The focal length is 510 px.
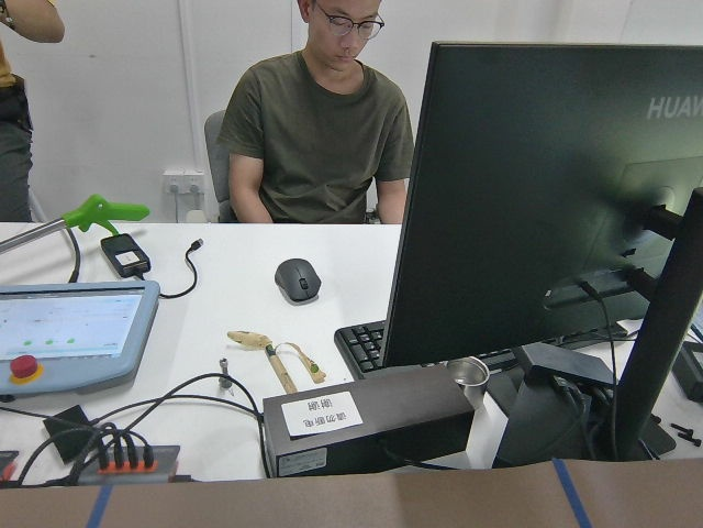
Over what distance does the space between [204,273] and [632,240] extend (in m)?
0.668

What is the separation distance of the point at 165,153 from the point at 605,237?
2.035m

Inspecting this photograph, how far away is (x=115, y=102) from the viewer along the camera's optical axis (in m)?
2.060

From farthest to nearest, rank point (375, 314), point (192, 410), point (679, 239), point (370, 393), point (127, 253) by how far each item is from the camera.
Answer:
point (127, 253)
point (375, 314)
point (192, 410)
point (370, 393)
point (679, 239)

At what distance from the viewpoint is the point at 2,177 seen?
1.201 metres

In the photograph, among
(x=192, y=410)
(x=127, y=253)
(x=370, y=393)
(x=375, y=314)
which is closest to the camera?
(x=370, y=393)

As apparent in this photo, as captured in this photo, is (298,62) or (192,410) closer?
(192,410)

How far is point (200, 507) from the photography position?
415 mm

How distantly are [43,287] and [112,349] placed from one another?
0.205m

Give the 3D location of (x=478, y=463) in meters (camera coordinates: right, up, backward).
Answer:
(0.147, -0.235, -0.593)

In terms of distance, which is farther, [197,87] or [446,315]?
[197,87]

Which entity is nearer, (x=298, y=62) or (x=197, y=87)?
(x=298, y=62)

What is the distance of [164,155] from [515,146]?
6.726 feet

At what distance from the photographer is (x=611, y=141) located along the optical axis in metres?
0.444

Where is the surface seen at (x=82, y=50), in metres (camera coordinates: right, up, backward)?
(-1.040, 0.818, -1.951)

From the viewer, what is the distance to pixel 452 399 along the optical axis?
58.2 centimetres

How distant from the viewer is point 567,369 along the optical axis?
65.4 cm

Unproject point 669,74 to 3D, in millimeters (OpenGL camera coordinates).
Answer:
(269, 160, -429)

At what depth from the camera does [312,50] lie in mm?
1213

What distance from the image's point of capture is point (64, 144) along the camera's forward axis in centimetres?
212.0

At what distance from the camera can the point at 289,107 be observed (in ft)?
4.093

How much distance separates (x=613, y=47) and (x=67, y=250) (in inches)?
36.42

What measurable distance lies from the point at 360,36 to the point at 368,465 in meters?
0.950
